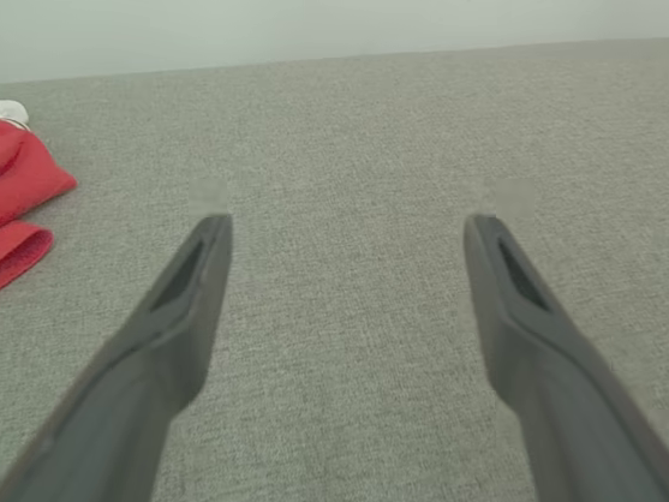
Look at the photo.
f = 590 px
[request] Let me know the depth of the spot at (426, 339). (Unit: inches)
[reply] That's 10 inches.
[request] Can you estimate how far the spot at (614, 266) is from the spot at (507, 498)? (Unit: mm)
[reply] I get 124 millimetres.
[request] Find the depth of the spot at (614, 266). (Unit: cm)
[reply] It's roughly 27 centimetres from the lens.
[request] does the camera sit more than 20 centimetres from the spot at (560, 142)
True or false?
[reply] true
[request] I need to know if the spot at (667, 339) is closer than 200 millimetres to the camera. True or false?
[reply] false
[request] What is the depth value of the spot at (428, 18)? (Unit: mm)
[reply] The depth is 620 millimetres.
